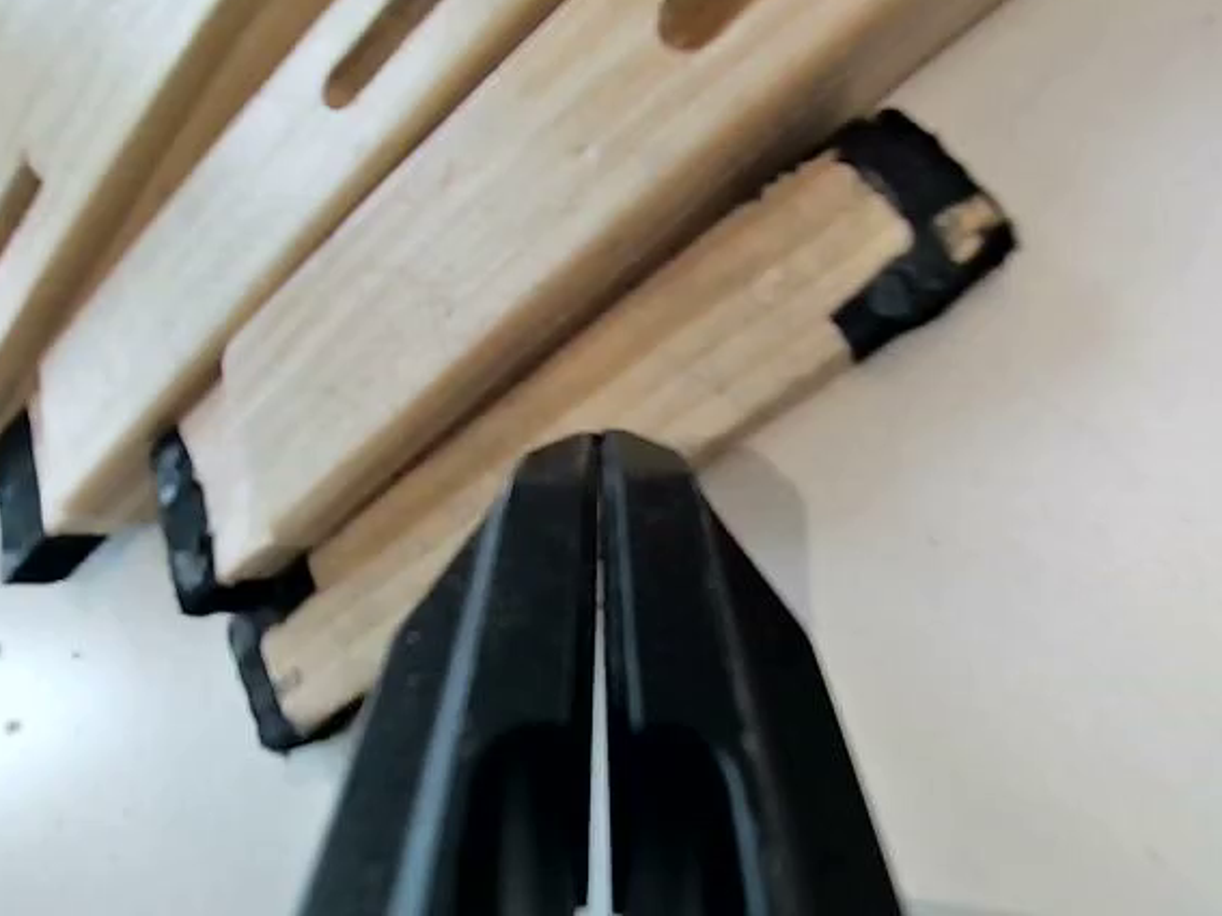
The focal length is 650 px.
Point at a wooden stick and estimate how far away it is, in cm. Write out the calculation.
Location: (598, 149)
Edge pixels: (532, 37), (686, 232)
Apparent size = √((686 - 532)² + (232 - 37)²) = 248 px
Physical size ≈ 3.4 cm
Distance from the camera = focal length · physical size / apparent size = 650 · 3.4 / 248 = 8.9 cm
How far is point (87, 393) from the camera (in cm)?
13.0
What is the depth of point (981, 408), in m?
0.088
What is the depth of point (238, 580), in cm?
11.6
